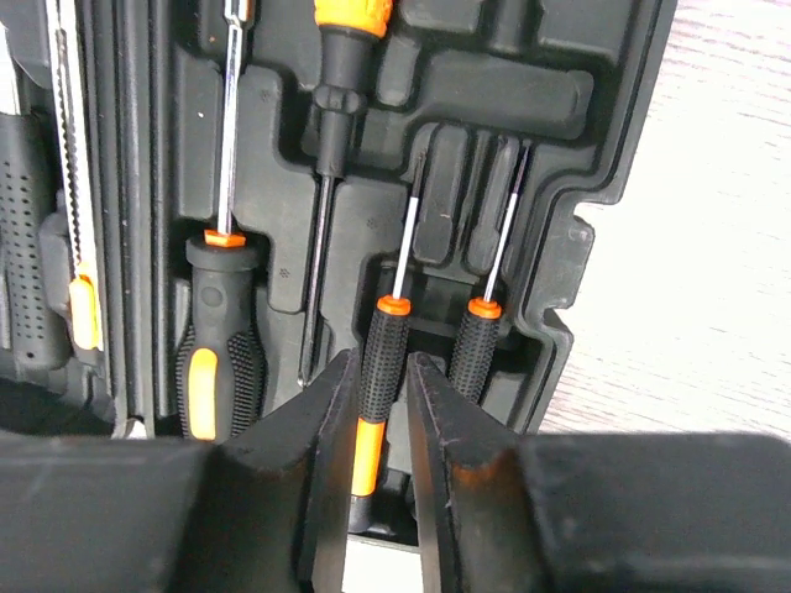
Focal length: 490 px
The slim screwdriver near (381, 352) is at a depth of 17 cm.
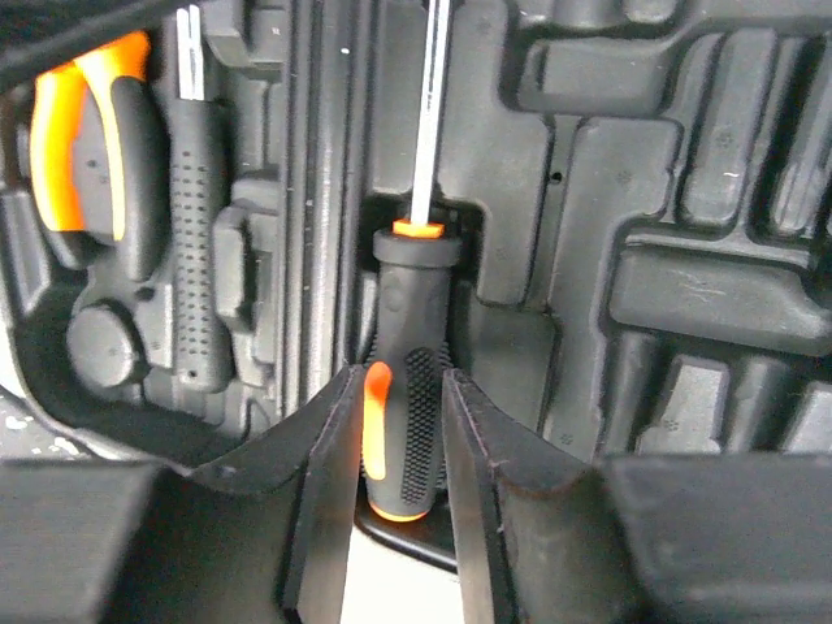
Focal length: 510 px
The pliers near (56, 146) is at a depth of 19 cm.
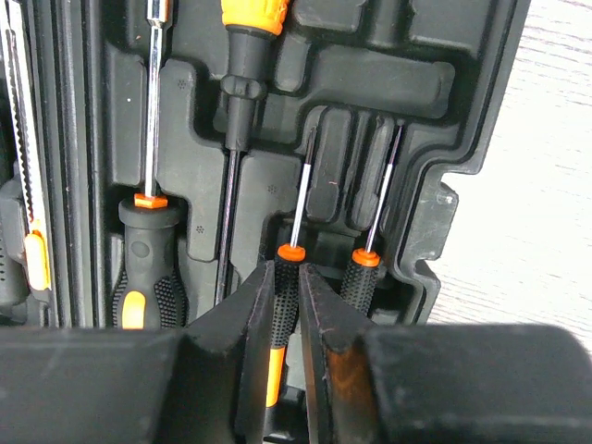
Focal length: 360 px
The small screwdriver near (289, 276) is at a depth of 15 cm.
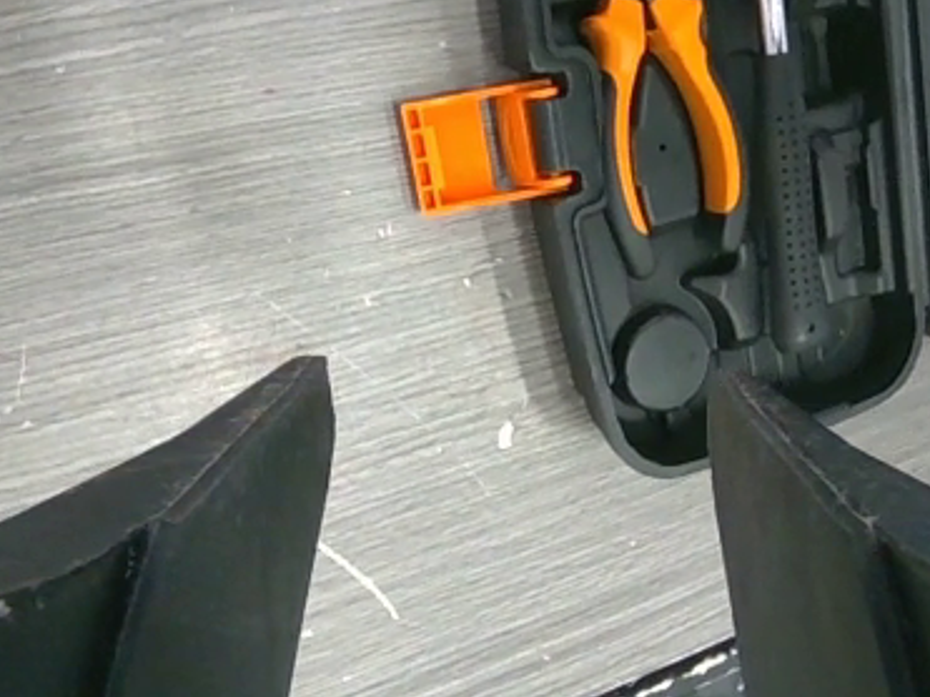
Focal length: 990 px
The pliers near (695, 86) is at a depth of 33 cm.
